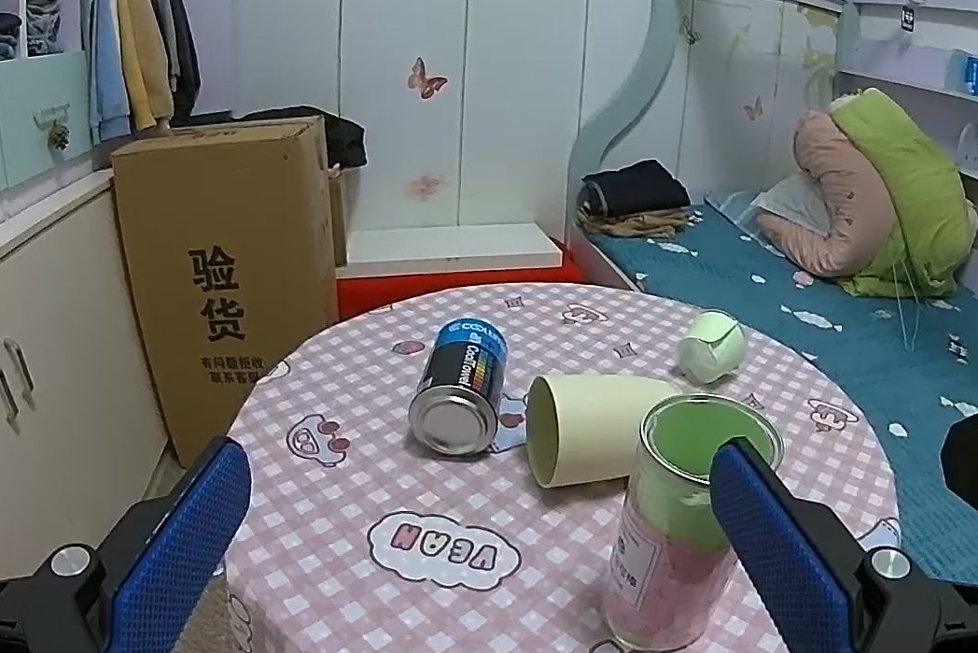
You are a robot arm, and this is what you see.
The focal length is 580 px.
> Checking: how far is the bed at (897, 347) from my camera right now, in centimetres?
109.9 centimetres.
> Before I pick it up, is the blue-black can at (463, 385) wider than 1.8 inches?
Yes.
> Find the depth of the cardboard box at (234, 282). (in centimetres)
116.6 centimetres.
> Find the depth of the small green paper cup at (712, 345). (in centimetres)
48.7 centimetres.
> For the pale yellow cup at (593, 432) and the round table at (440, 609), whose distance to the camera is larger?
The pale yellow cup.
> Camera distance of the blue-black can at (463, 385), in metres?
0.403 metres.
